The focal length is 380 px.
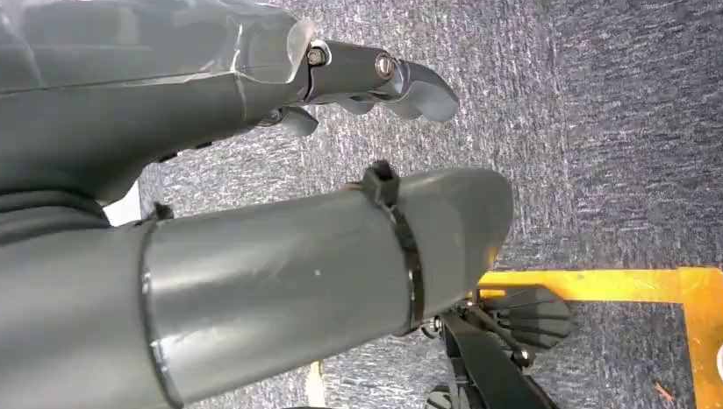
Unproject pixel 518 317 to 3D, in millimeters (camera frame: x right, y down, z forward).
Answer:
(227, 164, 536)

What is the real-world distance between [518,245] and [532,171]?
11.2 centimetres

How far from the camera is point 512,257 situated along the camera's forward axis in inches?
22.07

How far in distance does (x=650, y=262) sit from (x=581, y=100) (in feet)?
0.760

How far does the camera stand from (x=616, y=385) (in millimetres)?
495

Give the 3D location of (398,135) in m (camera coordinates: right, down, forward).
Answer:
(0.063, -0.117, 0.644)

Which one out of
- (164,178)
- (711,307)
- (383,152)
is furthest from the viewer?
(164,178)

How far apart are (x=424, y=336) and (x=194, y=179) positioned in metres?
0.651

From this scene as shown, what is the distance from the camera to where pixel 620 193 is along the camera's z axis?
48.9 centimetres

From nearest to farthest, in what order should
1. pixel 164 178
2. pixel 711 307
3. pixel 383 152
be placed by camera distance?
pixel 711 307 < pixel 383 152 < pixel 164 178

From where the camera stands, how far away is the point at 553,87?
1.723 ft

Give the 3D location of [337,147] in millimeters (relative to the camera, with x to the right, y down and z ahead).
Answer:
(-44, -104, 698)

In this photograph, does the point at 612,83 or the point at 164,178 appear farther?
the point at 164,178

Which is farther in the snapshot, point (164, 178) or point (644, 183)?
point (164, 178)

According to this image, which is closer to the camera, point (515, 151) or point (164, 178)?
point (515, 151)

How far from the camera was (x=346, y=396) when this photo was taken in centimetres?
71.8

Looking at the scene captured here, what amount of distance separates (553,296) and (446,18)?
452mm

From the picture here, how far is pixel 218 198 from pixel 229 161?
0.093 meters

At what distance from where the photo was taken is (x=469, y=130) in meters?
0.588

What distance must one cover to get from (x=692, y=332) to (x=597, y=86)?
13.14 inches

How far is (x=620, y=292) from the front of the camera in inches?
19.23

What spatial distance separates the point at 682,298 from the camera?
455 millimetres

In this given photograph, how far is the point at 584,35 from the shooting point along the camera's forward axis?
0.502 metres
